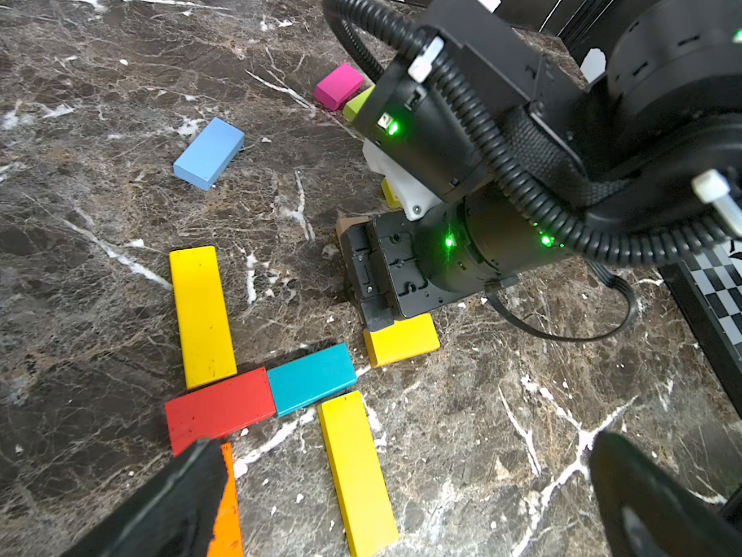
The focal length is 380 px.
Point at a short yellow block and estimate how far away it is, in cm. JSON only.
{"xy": [400, 340], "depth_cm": 30.8}
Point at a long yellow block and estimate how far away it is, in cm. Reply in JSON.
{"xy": [202, 317], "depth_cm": 25.8}
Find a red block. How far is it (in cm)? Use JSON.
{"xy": [219, 408], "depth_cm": 23.7}
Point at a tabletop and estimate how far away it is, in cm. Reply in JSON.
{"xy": [16, 200], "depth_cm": 25.6}
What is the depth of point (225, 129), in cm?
33.5
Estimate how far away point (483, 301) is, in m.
0.382
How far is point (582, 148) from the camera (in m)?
0.133
